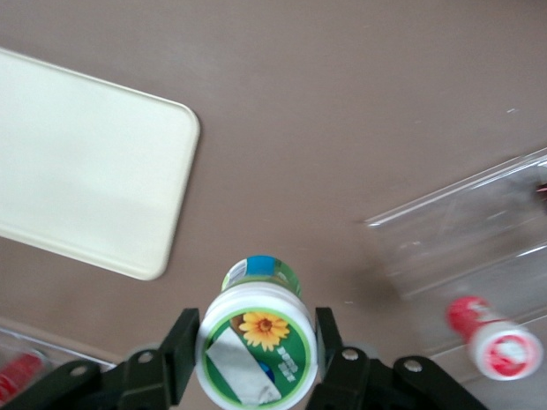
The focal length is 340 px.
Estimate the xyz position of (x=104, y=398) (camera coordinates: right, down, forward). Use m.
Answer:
(-0.048, 0.055, 0.096)

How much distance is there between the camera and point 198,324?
0.144 meters

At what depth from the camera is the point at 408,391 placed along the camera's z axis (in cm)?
9.3

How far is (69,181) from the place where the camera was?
508mm

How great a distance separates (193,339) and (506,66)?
0.516 m

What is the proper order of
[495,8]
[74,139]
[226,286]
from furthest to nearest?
1. [74,139]
2. [495,8]
3. [226,286]

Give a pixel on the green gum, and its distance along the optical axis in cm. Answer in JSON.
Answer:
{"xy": [256, 346], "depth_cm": 14.2}

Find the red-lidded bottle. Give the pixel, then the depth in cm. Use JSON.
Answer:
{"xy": [489, 340], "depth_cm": 32.2}

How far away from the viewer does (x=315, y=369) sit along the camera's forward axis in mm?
144

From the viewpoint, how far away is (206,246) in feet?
1.669

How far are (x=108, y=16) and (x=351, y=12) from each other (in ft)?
1.093

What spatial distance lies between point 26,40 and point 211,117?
28.6 centimetres

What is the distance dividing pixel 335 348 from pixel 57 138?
53.4 cm

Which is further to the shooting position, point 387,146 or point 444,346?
point 444,346

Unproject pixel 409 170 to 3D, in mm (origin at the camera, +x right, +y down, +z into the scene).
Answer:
(191, -48, 471)

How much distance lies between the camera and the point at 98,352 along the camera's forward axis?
1.799 ft

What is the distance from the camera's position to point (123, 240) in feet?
1.688

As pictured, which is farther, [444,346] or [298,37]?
[444,346]

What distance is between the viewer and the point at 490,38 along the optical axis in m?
0.438
